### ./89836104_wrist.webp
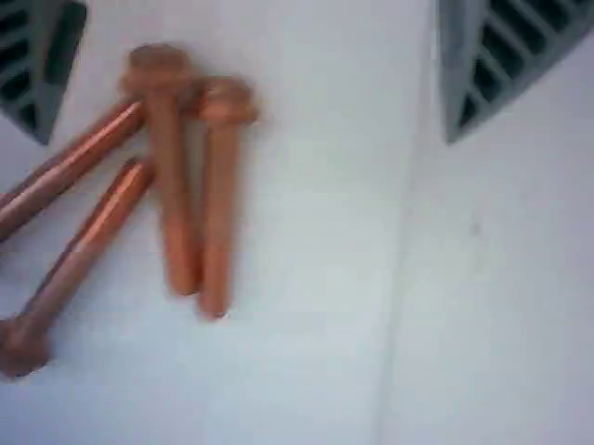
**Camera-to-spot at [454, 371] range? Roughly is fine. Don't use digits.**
Twenty-three centimetres

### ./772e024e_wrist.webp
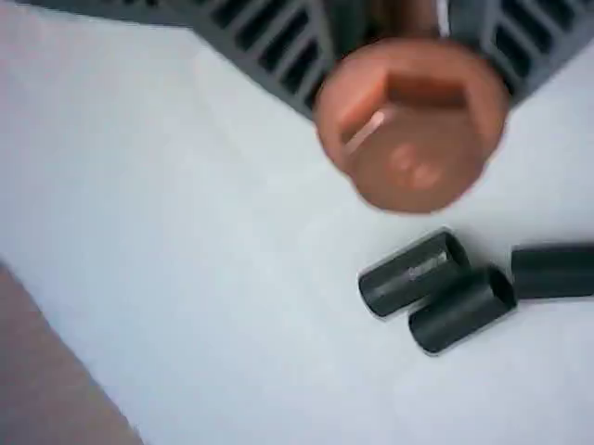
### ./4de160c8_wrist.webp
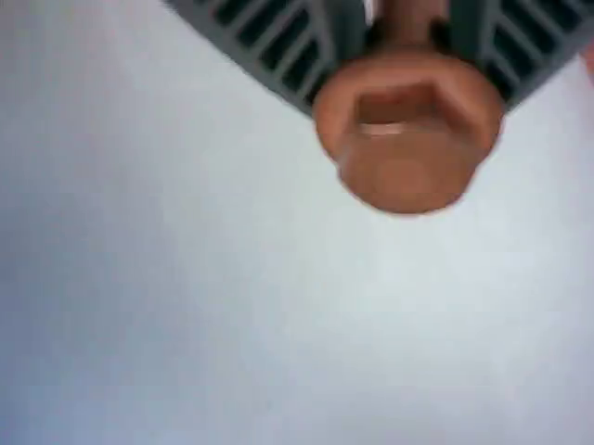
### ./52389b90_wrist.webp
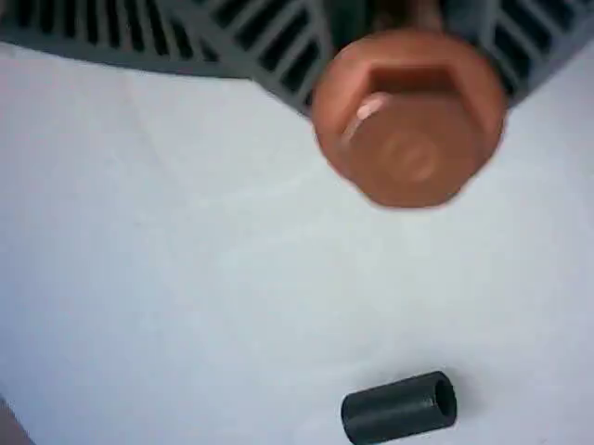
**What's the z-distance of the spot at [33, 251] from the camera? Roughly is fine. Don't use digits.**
Twenty-one centimetres

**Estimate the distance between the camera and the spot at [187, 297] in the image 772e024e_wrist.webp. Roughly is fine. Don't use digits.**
Twenty-five centimetres

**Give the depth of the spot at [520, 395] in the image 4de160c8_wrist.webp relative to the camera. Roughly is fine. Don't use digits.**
Twenty-five centimetres

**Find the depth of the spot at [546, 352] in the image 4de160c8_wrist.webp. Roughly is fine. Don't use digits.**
Twenty-four centimetres

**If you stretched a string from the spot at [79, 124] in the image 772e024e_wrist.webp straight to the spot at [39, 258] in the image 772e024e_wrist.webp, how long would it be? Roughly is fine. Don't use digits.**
Nine centimetres

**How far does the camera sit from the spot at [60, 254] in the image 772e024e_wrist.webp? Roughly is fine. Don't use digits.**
Twenty-four centimetres

